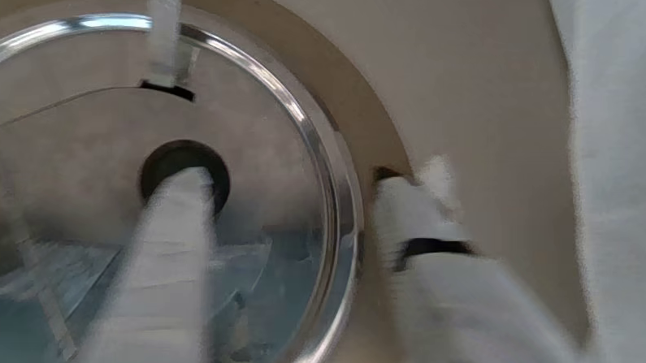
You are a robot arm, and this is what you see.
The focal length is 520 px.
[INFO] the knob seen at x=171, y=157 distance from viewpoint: 0.252 meters
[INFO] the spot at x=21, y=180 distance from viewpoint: 0.246 meters
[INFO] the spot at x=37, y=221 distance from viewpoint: 0.243 meters
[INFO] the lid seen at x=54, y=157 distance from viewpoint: 0.253 meters
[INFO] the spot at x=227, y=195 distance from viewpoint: 0.265 meters
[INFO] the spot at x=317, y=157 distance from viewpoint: 0.284 meters
